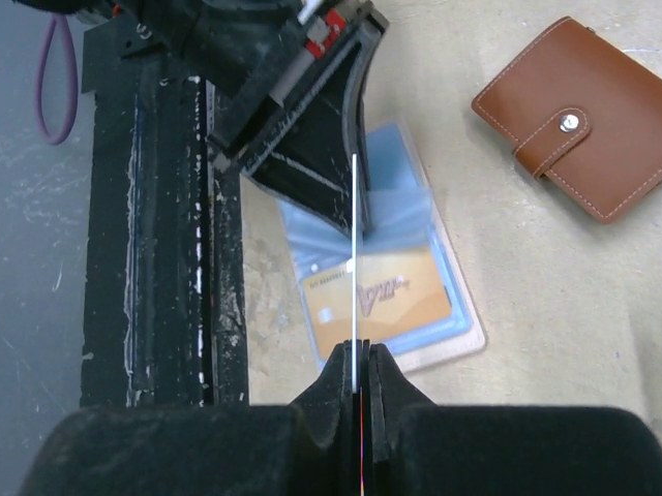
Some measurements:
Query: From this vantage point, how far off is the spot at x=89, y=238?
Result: 38.7 cm.
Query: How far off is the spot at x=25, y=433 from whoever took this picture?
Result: 37.5 cm.
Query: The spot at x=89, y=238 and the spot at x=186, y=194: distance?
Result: 9.8 cm.
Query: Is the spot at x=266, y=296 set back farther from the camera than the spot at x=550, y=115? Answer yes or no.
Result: Yes.
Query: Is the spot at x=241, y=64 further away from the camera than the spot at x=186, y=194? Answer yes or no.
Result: No.
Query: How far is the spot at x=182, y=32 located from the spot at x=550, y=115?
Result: 18.9 cm.
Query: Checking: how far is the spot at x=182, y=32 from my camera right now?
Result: 20.9 cm.
